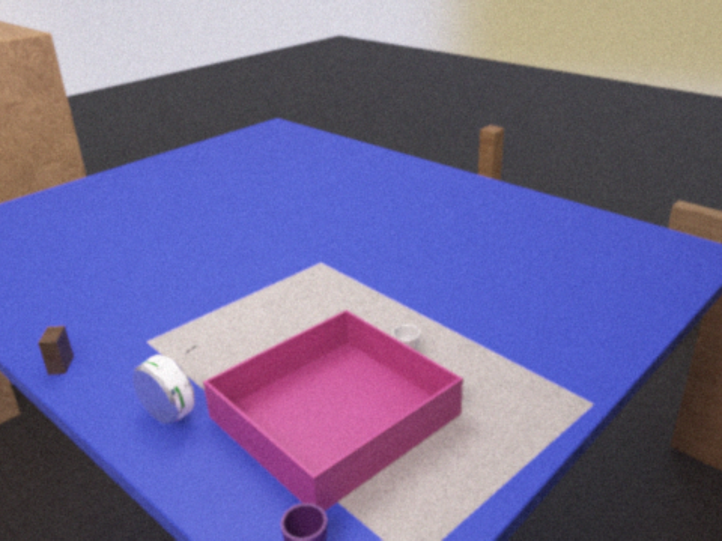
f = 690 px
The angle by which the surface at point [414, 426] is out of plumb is 0 degrees.
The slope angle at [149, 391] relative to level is 90 degrees.
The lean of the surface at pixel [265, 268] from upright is 90 degrees.
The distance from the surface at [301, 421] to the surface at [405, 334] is 22.9 cm.
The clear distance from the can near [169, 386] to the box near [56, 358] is 14.9 cm.
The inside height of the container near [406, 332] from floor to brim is 2.0 cm.
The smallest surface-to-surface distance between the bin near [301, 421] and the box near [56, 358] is 24.3 cm.
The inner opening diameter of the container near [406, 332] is 3.8 cm.
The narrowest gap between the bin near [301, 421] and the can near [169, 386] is 1.3 cm.
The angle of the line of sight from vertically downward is 61 degrees.
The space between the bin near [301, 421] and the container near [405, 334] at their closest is 3.5 cm.
